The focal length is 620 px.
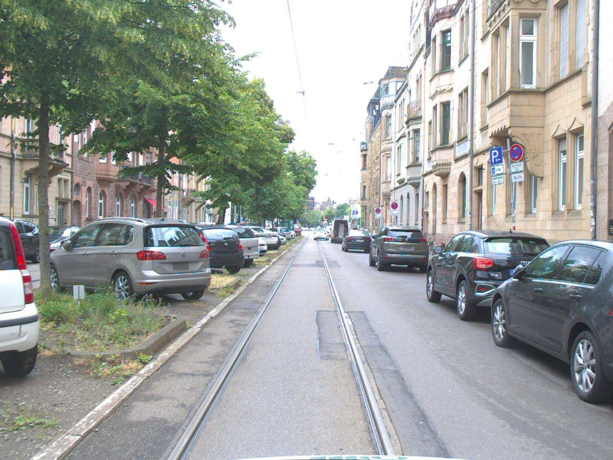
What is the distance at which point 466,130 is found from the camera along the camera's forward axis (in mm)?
28637

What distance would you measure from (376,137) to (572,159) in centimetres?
5089

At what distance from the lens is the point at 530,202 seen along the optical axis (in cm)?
2006

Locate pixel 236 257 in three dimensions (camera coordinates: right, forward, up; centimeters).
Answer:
(-215, 1920, -80)

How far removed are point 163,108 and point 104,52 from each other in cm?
827

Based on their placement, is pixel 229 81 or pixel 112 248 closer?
pixel 112 248

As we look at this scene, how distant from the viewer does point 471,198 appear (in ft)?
88.0

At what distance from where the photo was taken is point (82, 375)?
20.1 ft

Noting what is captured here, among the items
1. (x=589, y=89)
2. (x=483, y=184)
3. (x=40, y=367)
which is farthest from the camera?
(x=483, y=184)

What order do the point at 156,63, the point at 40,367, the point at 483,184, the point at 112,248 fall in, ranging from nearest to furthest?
the point at 40,367 → the point at 156,63 → the point at 112,248 → the point at 483,184

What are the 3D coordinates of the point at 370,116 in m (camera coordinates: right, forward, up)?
(8.21, 79.42, 13.96)

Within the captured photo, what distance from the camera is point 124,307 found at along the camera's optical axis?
28.9 ft

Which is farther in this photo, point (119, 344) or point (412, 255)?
point (412, 255)

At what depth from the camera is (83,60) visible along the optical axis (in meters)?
9.12

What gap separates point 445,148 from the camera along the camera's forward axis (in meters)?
31.3

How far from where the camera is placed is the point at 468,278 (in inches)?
412

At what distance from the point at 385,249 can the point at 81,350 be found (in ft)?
53.6

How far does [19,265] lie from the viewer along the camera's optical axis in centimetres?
580

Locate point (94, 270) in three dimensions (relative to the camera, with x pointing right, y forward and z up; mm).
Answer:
(-4054, 11975, -729)

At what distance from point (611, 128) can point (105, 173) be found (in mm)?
36183

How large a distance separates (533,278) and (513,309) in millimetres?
605

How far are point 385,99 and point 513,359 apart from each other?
49.9 metres

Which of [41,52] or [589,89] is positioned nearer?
[41,52]
